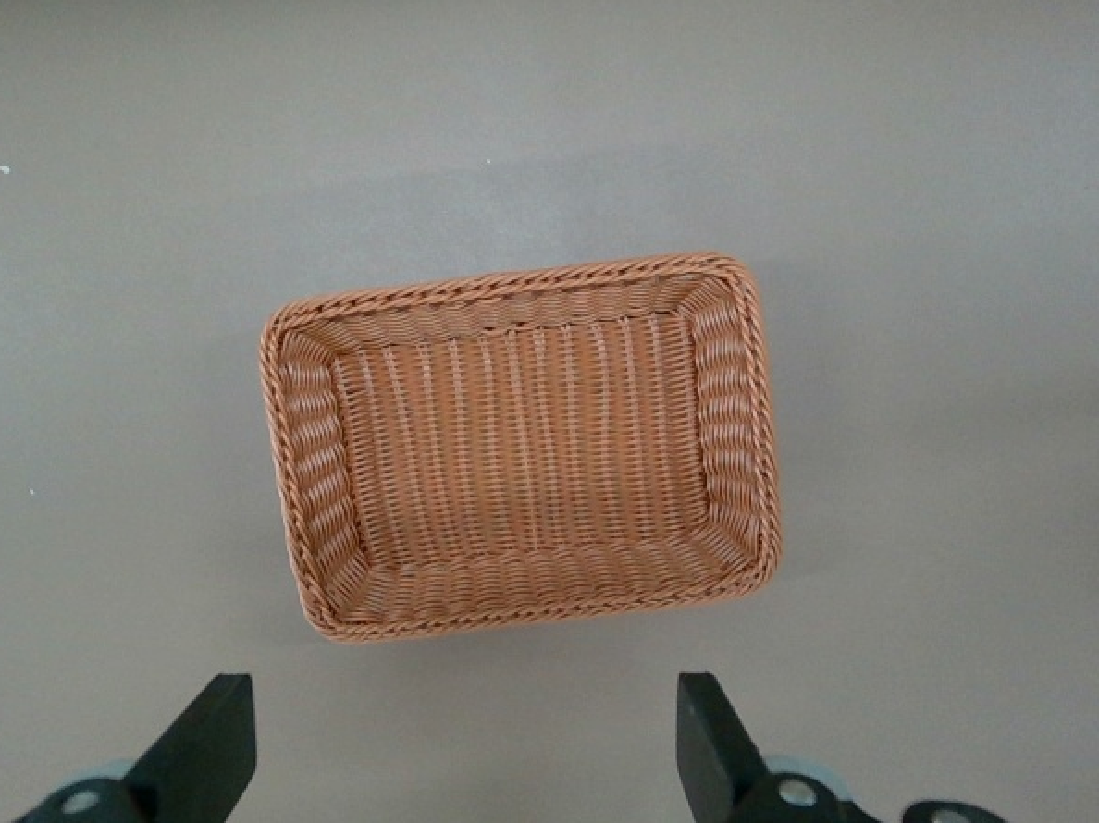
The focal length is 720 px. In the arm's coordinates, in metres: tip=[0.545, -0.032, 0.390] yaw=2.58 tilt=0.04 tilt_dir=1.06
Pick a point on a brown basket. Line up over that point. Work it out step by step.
Brown basket: at (517, 446)
Spot straight below the gripper: (498, 434)
Gap right in the image ≈ 0.013 m
Gap up in the image ≈ -0.010 m
Image right, in the arm's axes = (cos(yaw), sin(yaw)) = (cos(2.58), sin(2.58)) = (-0.846, 0.533)
Image up, in the arm's axes = (-sin(yaw), cos(yaw)) = (-0.533, -0.846)
Move = gap right × image right + gap up × image up = 0.013 × (-0.846, 0.533) + (-0.010) × (-0.533, -0.846) = (-0.006, 0.015) m
Target = tip + move = (0.545, -0.032) + (-0.006, 0.015) = (0.539, -0.017) m
Length of the move = √((-0.006)² + 0.015²) = 0.016 m
Lined up before the move (within 0.02 m)? 0.016 < 0.02, so yes
